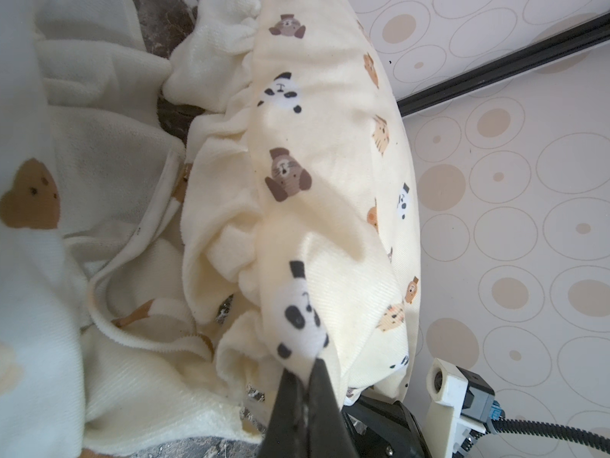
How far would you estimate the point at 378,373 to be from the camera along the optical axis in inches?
7.05

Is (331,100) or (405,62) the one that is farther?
(405,62)

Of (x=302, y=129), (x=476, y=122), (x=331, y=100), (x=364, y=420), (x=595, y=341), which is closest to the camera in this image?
(x=302, y=129)

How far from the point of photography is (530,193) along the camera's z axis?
51.3 centimetres

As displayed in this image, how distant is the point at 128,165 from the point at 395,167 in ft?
0.645

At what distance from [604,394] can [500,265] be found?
0.237 meters

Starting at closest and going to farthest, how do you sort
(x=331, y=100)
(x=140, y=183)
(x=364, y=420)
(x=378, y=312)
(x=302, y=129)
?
(x=378, y=312) → (x=302, y=129) → (x=331, y=100) → (x=140, y=183) → (x=364, y=420)

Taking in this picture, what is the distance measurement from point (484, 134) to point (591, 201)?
221 millimetres

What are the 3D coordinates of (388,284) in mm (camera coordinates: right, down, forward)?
(39, 25, 121)

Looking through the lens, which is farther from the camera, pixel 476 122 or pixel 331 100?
pixel 476 122

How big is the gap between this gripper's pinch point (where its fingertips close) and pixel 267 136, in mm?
102

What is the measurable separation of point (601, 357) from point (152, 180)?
0.712m

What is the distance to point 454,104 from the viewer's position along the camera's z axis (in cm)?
62.0

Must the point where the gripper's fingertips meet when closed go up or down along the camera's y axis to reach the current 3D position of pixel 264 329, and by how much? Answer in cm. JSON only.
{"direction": "up", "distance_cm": 1.8}

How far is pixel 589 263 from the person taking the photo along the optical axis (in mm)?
456

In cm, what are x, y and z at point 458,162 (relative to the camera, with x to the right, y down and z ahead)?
(36.1, -14.5, 60.2)

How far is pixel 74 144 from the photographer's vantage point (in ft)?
0.498

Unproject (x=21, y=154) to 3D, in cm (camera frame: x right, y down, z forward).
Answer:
(-12.7, -3.1, 11.3)

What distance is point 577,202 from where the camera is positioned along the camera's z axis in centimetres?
47.1

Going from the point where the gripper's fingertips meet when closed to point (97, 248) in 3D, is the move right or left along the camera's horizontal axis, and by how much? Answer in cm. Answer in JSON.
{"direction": "left", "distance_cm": 12.8}

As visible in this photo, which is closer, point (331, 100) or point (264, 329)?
point (264, 329)

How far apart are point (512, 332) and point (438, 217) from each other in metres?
0.260

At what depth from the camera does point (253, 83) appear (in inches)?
6.23

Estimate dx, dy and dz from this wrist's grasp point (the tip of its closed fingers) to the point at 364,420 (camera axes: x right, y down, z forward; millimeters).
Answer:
(57, 122, 151)

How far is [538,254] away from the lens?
499 mm

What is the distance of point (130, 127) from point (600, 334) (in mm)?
724

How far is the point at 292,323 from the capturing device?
8.3 centimetres
